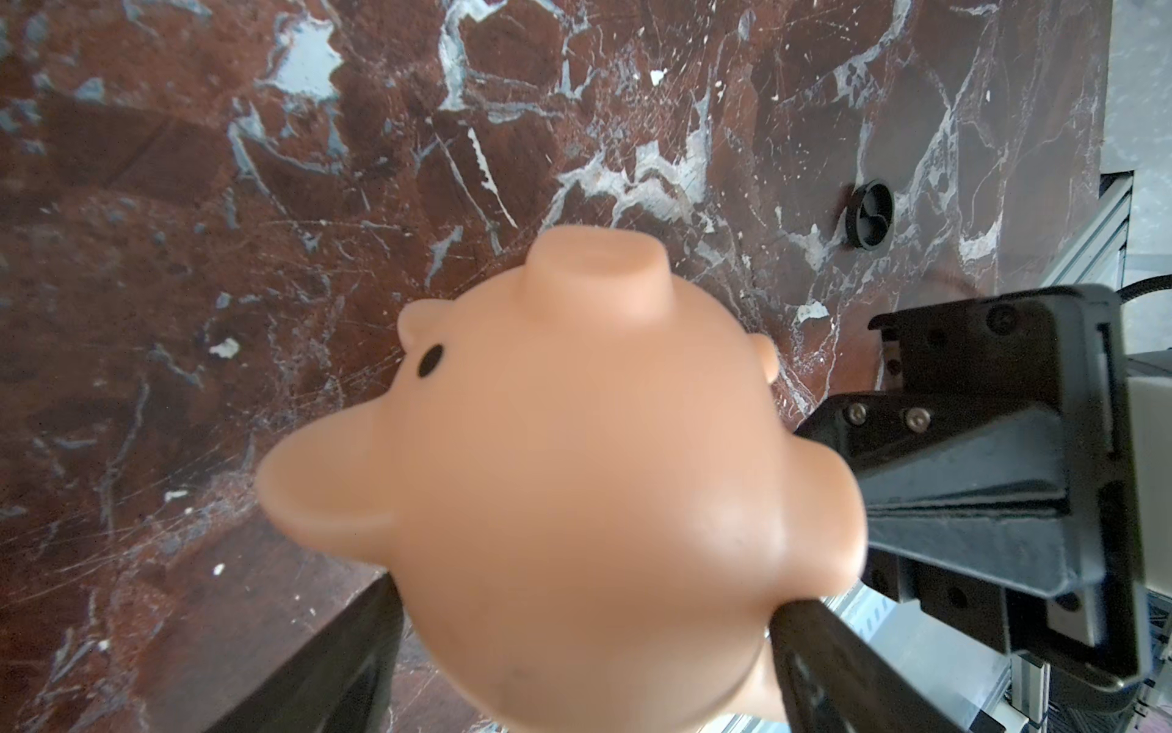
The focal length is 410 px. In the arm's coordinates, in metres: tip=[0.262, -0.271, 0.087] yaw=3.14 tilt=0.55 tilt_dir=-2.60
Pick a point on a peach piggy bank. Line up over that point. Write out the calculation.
Peach piggy bank: pixel (572, 508)
Going straight down, the gripper lands at: (584, 597)
Error right in the picture ≈ -0.012 m
Error up in the picture ≈ 0.033 m
Picture right, in the arm's axes = (cos(yaw), sin(yaw)) = (cos(3.14), sin(3.14)) = (-1.000, 0.002)
Picture up, in the arm's axes = (-sin(yaw), cos(yaw)) = (-0.002, -1.000)
Move = error right * picture right + error up * picture up = -0.012 * (-1.000, 0.002) + 0.033 * (-0.002, -1.000) = (0.012, -0.033) m
Target = tip + move = (0.262, -0.271) + (0.012, -0.033) = (0.274, -0.304) m
Length of the move = sqrt(0.012^2 + (-0.033)^2) = 0.035 m
Lined up to begin with (within 0.02 m)? 0.035 >= 0.02, so no
